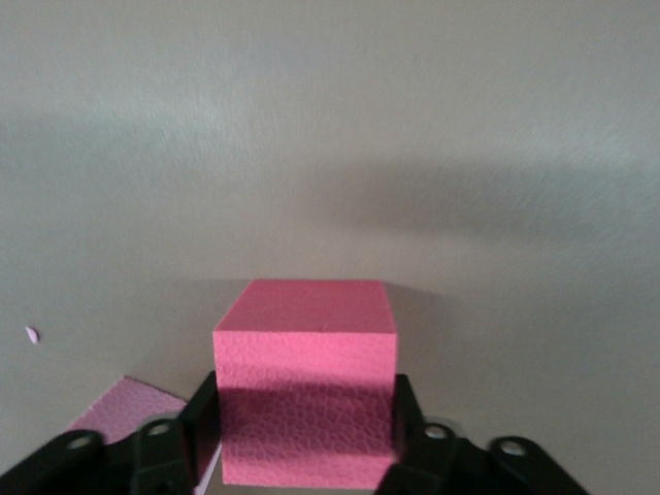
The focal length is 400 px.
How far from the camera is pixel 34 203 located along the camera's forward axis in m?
0.186

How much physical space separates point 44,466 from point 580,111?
8.57 inches

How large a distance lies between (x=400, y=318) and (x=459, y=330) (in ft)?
0.095

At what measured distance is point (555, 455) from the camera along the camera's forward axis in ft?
0.667

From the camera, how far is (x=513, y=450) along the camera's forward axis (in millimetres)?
103

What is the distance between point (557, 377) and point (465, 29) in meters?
0.166

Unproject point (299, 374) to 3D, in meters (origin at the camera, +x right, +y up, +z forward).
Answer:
(-0.011, -0.042, 0.135)

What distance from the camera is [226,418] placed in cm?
13.9

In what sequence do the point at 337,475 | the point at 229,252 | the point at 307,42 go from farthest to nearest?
the point at 229,252, the point at 307,42, the point at 337,475

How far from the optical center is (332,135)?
0.173m

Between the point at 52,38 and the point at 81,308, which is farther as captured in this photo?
the point at 81,308

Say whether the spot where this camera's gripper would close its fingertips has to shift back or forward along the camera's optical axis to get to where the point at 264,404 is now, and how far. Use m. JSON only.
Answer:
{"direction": "back", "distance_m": 0.027}

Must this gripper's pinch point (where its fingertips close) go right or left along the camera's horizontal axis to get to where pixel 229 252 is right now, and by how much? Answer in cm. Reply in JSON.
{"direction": "left", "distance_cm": 3.8}

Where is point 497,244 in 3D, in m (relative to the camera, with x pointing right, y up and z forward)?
(0.075, 0.003, 0.181)

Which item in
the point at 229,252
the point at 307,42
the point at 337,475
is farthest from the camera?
the point at 229,252

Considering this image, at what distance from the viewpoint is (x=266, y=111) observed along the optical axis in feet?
0.566

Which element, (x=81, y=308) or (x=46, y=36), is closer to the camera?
(x=46, y=36)

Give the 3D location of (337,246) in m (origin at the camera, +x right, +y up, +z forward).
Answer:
(0.002, 0.002, 0.184)

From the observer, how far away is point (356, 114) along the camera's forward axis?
171 millimetres

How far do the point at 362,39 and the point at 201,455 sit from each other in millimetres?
167

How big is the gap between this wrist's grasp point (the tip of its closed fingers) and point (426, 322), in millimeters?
67

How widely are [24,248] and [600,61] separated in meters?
0.271

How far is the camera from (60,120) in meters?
0.177

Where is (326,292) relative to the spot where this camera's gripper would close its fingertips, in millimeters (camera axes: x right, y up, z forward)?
(7, 45, 10)

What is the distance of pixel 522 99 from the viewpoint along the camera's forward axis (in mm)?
167

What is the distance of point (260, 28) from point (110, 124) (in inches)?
3.09
